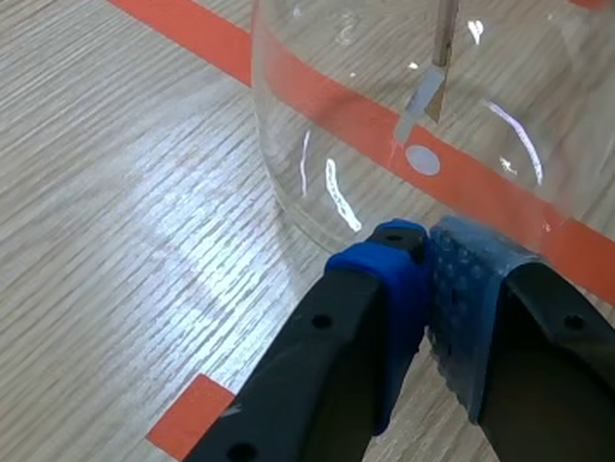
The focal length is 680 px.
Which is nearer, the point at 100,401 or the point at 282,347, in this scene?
the point at 282,347

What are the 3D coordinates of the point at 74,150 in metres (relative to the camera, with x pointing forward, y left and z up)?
(0.214, 0.071, 0.025)

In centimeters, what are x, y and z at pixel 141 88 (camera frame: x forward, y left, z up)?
(22.8, 5.4, 4.7)

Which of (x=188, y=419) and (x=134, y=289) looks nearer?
(x=188, y=419)

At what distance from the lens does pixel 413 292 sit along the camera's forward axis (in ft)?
0.37

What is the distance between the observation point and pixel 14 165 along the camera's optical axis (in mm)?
211

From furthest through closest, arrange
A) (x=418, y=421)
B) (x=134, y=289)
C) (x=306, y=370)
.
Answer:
(x=134, y=289)
(x=418, y=421)
(x=306, y=370)

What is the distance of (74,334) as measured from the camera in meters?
0.18

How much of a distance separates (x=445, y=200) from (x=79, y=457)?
0.12 m

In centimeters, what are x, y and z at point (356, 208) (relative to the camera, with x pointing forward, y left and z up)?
(19.4, -1.4, 0.6)

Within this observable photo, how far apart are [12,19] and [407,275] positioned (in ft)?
0.66

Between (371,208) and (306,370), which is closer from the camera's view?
(306,370)

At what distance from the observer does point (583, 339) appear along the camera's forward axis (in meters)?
0.08

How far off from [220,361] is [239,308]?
0.051 ft

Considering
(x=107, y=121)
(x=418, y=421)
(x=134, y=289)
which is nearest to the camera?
(x=418, y=421)

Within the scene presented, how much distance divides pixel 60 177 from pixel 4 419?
7.3 centimetres

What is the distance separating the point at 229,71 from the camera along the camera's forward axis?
232 mm

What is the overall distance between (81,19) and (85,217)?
8.7 cm

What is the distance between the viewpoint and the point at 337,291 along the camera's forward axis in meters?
0.10

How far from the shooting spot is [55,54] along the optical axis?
23.8cm

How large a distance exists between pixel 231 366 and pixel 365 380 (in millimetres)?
84

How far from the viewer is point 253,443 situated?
0.07 metres

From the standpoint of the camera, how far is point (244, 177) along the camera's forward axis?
0.21 meters
